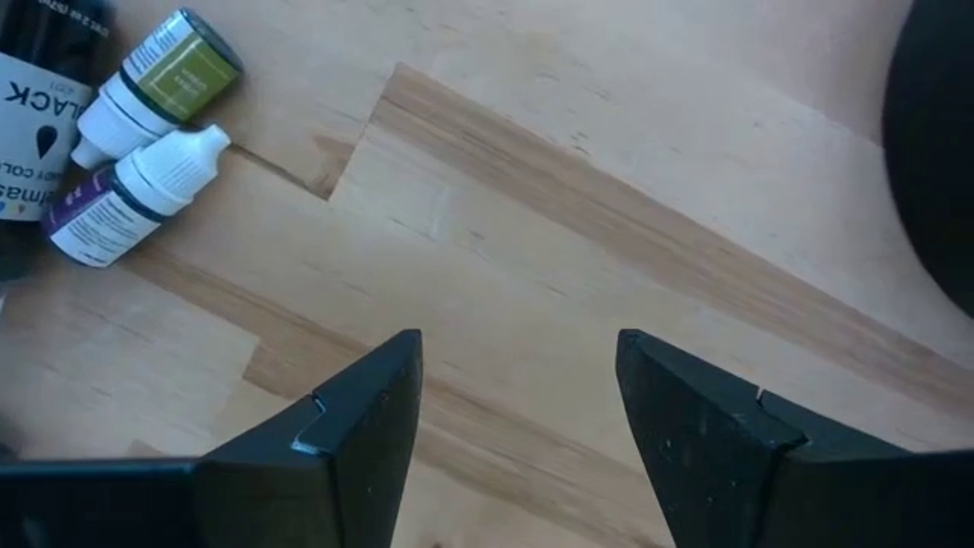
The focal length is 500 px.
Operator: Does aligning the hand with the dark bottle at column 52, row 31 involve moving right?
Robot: No.
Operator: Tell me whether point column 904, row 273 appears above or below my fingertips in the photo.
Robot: In the photo, point column 904, row 273 is above the fingertips.
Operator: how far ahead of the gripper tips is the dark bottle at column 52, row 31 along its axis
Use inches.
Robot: Something like 1.1 in.
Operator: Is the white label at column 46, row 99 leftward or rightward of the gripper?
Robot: The answer is left.
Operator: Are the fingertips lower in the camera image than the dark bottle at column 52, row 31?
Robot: Yes.
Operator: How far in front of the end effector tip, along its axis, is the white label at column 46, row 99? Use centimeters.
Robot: 2.6 cm more.
